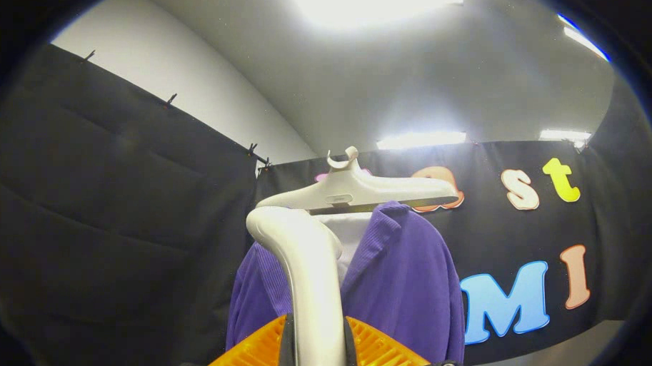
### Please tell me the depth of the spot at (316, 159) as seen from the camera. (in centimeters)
118.3

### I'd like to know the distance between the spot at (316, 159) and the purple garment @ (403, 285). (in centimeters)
98.3

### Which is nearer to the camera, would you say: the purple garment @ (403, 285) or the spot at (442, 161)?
purple garment @ (403, 285)

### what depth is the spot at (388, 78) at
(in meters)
2.178

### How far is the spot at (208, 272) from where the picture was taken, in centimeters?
76.4

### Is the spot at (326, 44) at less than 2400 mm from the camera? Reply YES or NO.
YES

